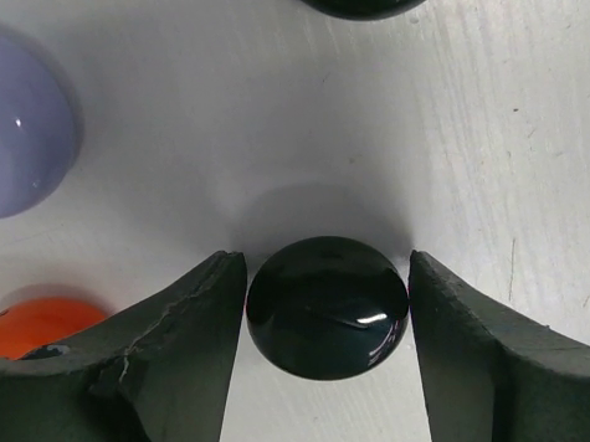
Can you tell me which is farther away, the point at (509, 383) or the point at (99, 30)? Looks like the point at (99, 30).
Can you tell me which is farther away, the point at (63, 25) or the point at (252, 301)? Looks like the point at (252, 301).
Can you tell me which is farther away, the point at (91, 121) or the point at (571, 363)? Looks like the point at (91, 121).
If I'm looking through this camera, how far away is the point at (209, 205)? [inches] Close to 5.7 in.
